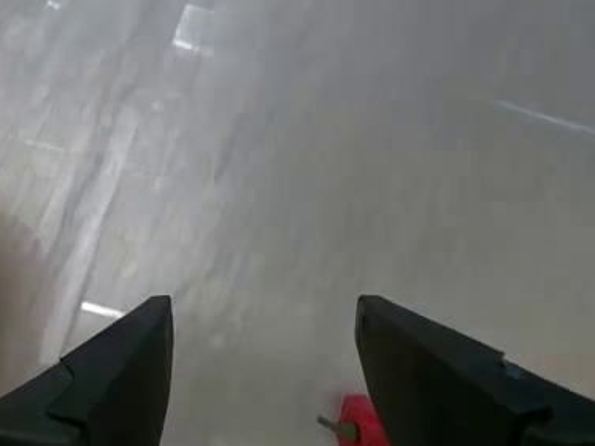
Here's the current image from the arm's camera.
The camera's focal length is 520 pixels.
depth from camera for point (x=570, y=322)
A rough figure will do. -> 22 centimeters
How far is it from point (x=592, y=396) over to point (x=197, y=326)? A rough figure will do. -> 16 centimeters
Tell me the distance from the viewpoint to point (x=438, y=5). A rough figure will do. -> 24 centimeters
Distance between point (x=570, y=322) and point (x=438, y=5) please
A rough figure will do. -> 15 centimeters
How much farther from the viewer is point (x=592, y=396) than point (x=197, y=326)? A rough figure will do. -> 4 centimeters
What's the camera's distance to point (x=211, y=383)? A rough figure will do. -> 18 centimeters
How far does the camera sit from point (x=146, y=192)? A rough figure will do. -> 19 centimeters
